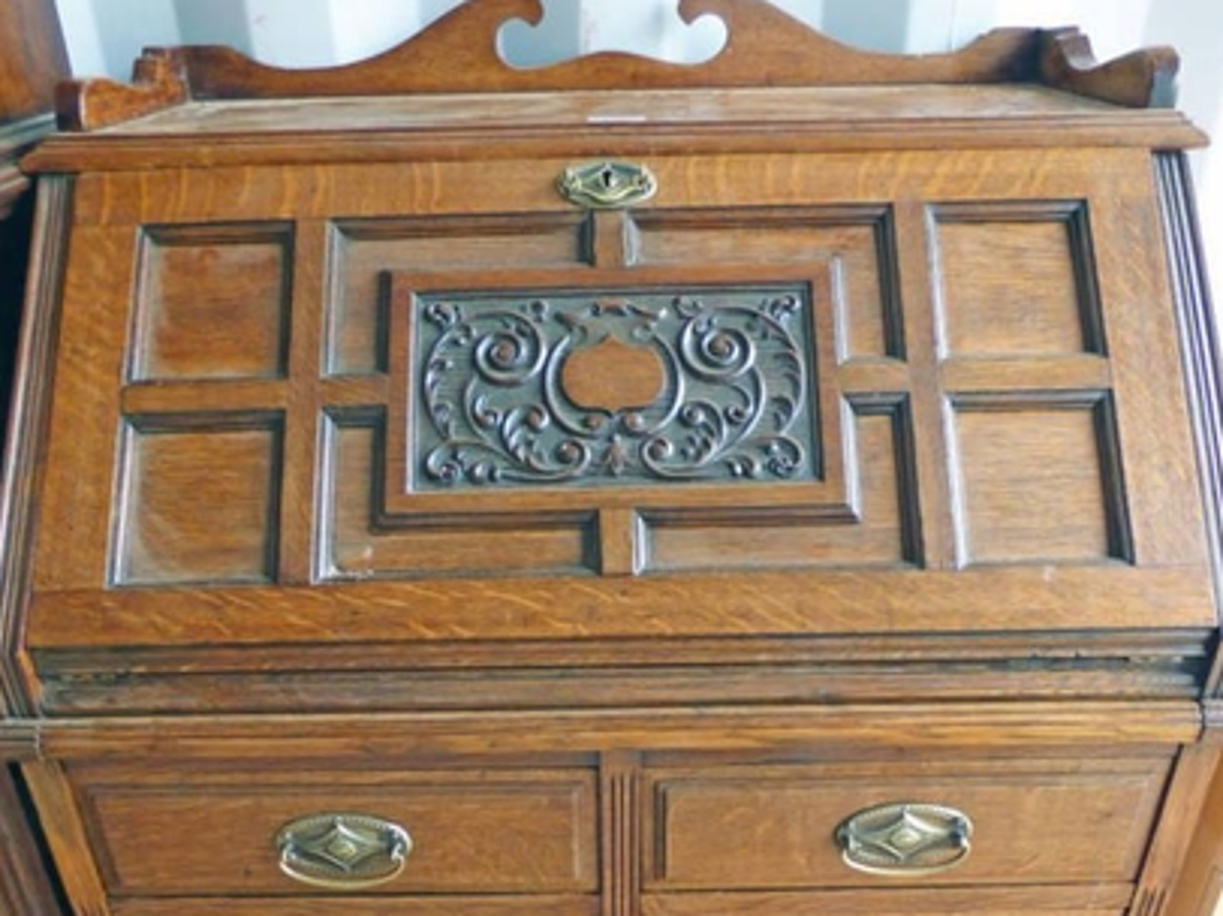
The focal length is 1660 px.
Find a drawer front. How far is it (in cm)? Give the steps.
Pixel: (902, 827)
Edge pixels: (655, 833), (1155, 809)
Size in the image = √((1155 - 655)² + (833 - 809)²) = 501 px
True size ≈ 36.1 cm
Distance = focal length × true size / size in the image = 1660 × 36.1 / 501 = 119.6 cm
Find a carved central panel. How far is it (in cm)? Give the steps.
Pixel: (613, 387)
Edge pixels: (414, 393), (814, 384)
Size in the image = √((814 - 414)² + (393 - 384)²) = 400 px
True size ≈ 28.7 cm
Distance = focal length × true size / size in the image = 1660 × 28.7 / 400 = 119.1 cm
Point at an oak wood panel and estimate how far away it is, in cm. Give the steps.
Pixel: (426, 809)
Edge pixels: (94, 833), (594, 833)
Size in the image = 594 - 94 = 500 px
True size ≈ 36.4 cm
Distance = focal length × true size / size in the image = 1660 × 36.4 / 500 = 120.8 cm
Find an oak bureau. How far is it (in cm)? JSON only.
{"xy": [622, 625], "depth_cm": 113.4}
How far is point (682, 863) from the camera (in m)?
1.215
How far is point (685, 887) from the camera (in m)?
1.228
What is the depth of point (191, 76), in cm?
142.6
